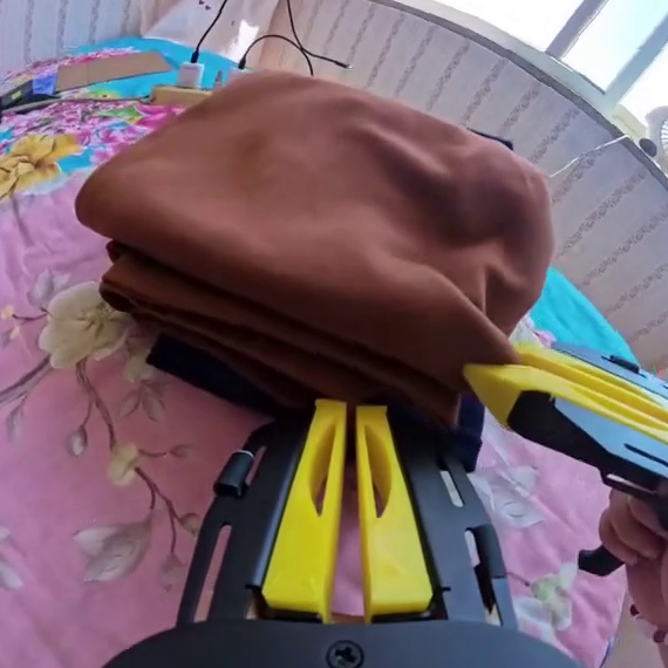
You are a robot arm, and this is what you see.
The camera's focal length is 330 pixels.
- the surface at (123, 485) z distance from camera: 17.2 cm
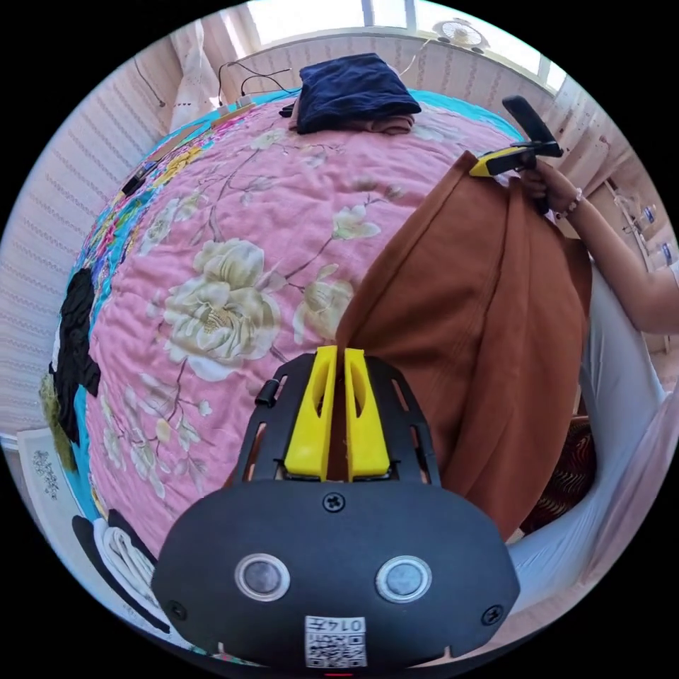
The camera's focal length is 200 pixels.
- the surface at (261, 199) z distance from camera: 22.2 cm
